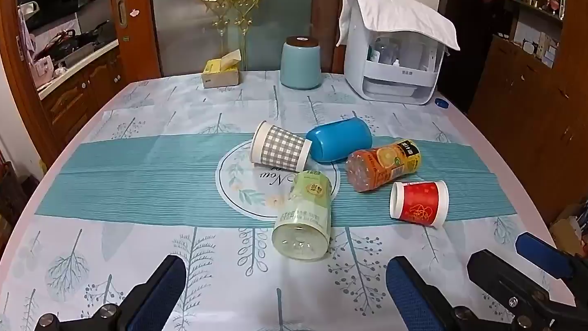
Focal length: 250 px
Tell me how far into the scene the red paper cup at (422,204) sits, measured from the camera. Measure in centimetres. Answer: 30.6
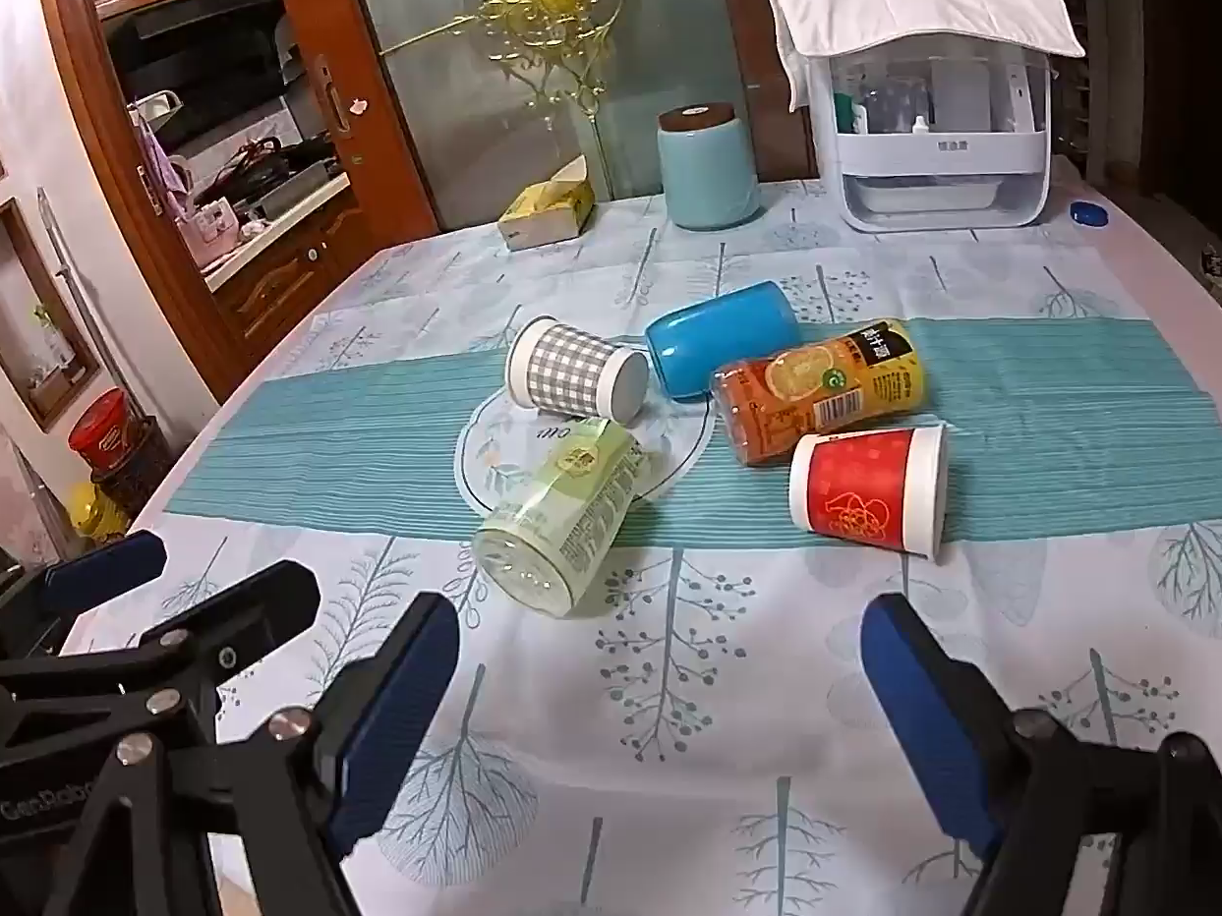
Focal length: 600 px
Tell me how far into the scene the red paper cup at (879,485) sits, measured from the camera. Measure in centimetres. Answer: 27.6
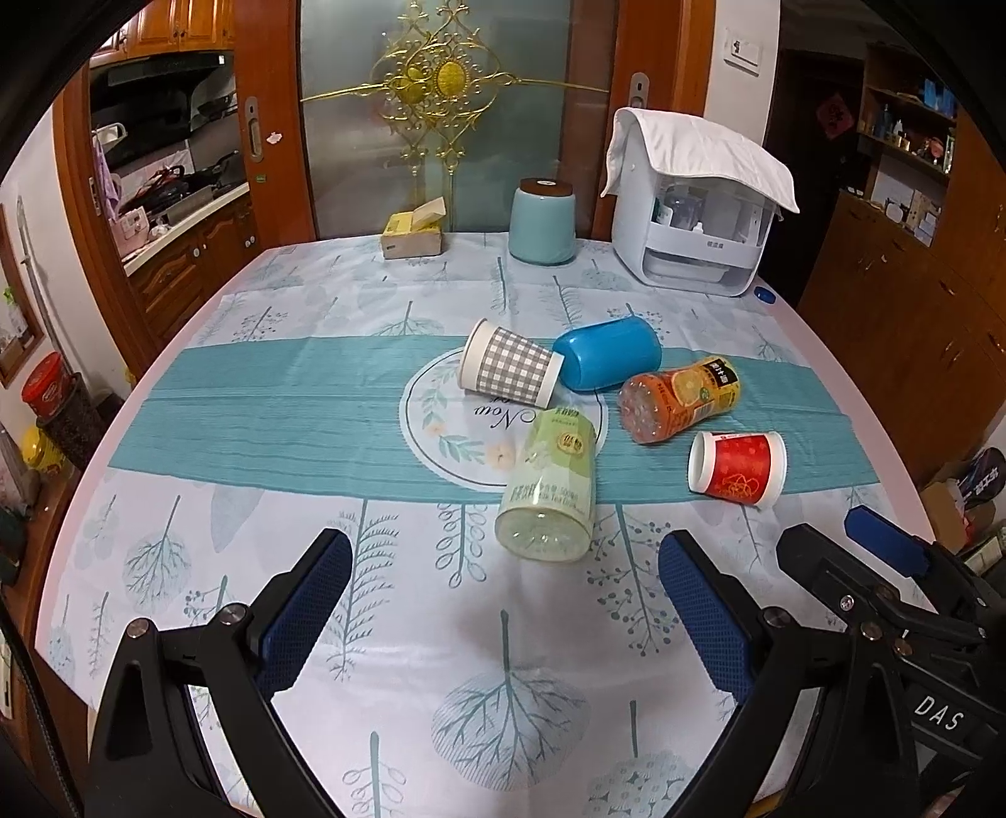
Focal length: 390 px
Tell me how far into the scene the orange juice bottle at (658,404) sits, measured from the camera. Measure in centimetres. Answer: 31.0
